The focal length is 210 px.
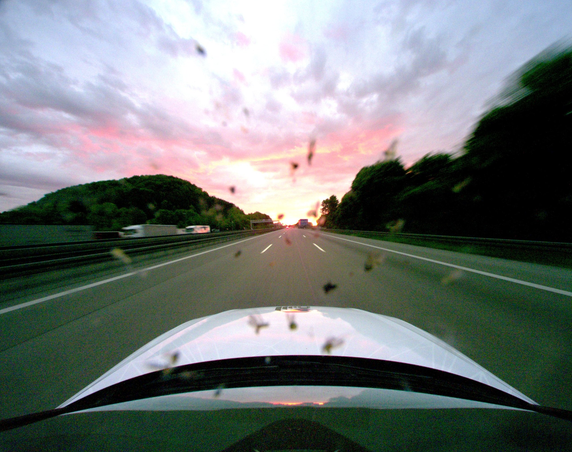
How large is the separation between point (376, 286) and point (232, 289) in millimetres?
3670

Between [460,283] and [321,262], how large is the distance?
471cm

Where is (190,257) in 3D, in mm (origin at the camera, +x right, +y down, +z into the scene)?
(-5498, 1776, 12506)

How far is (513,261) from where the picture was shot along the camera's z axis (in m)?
8.01

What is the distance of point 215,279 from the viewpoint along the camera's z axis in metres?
6.68

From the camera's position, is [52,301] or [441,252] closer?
[52,301]

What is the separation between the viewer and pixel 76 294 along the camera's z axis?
5.59 meters

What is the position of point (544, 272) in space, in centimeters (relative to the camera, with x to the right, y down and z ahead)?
(764, 136, 619)

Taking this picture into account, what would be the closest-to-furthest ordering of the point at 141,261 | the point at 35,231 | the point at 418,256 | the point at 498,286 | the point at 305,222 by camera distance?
the point at 498,286 → the point at 418,256 → the point at 141,261 → the point at 35,231 → the point at 305,222

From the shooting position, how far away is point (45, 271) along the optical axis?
6.34 metres

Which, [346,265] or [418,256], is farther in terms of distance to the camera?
[418,256]

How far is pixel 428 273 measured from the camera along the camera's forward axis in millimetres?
6644

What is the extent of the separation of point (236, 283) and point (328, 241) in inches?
619

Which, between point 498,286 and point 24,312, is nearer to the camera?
point 24,312

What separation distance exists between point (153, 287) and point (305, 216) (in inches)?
2625

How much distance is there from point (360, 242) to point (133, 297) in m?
17.0

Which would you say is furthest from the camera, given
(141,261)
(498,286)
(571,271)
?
(141,261)

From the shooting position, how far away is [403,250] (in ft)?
41.0

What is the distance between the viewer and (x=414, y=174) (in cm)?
3134

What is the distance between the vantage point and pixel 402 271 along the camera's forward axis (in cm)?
708

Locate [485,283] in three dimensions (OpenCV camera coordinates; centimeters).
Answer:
(500, 143, 528)

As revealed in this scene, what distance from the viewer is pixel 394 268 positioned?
7.48 m

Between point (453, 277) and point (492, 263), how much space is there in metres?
3.37
